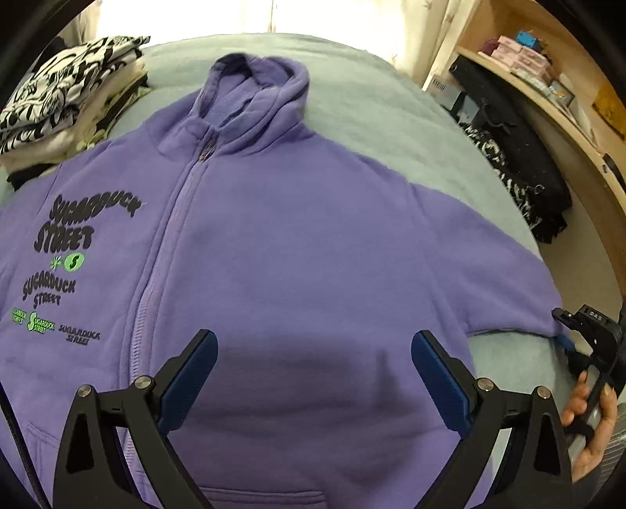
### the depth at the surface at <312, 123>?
About 30.4 centimeters from the camera.

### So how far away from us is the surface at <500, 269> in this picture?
I'd estimate 22.5 centimeters.

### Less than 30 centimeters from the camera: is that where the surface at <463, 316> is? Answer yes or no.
Yes

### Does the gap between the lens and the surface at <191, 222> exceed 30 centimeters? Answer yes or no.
No

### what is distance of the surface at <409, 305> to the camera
Around 17.9 centimeters.

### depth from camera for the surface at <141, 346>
The camera is 12.3 centimeters from the surface at <141, 346>.

